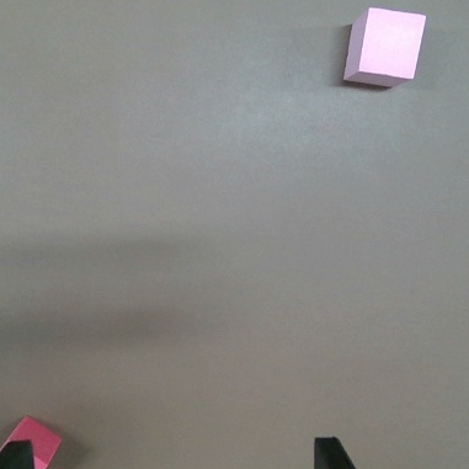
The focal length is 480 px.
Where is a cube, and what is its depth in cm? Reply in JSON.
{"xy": [44, 441], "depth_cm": 62.4}
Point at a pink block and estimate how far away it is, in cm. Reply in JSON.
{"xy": [385, 36], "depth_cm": 48.3}
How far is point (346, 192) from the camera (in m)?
0.573
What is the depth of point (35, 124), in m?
0.561
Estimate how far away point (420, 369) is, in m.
0.622
